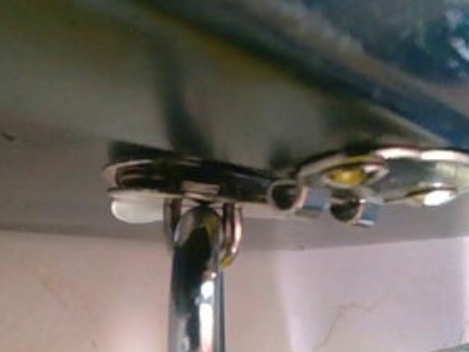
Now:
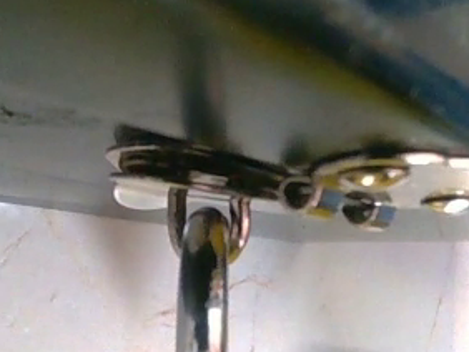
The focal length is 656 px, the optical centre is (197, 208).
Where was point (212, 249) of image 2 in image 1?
moved
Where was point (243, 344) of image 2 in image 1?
out of view
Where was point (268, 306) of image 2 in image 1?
out of view
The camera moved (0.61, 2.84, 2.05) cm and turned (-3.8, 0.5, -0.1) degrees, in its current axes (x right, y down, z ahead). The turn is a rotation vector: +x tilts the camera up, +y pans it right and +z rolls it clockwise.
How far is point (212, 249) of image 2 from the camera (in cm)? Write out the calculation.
Same point in image 1: it moved, so can't triangulate
Depth by eye ≈ 7.2 cm
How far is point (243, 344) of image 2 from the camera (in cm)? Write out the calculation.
Same point in image 1: out of view, so can't triangulate
Depth by eye ≈ 16.5 cm
